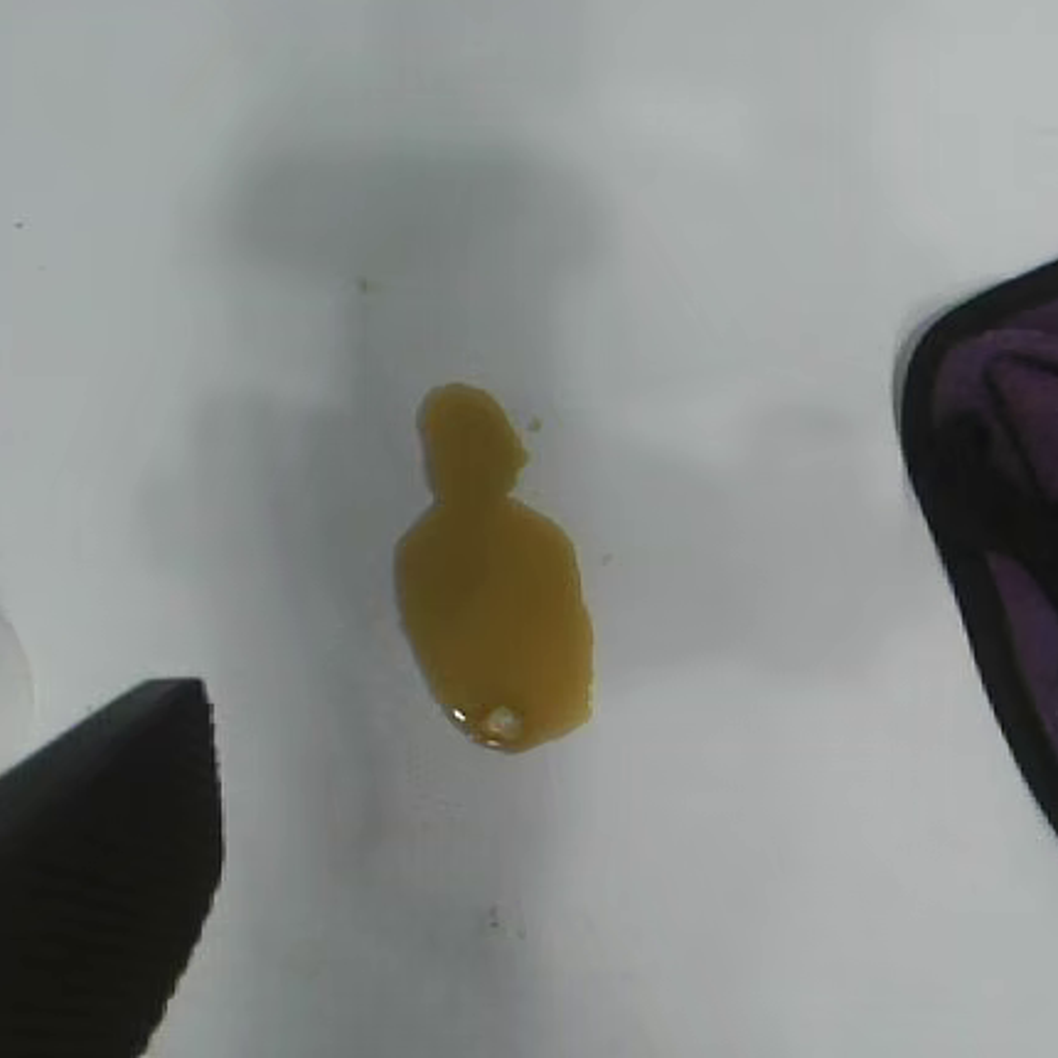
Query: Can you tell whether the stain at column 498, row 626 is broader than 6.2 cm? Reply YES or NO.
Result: NO.
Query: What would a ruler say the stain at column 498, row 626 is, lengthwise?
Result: 8.7 cm end to end.
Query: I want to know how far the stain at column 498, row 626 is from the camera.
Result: 28.9 cm.
